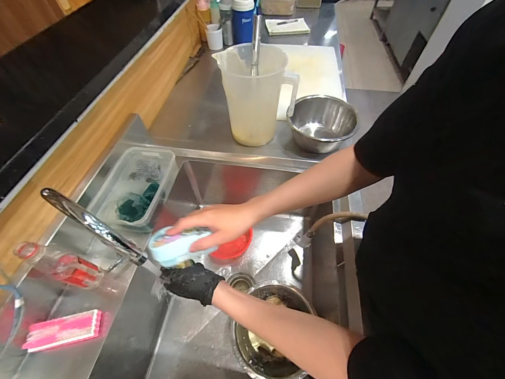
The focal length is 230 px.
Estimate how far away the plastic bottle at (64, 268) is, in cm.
47.4
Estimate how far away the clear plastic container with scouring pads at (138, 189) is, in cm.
67.7
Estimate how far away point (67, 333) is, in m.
0.466
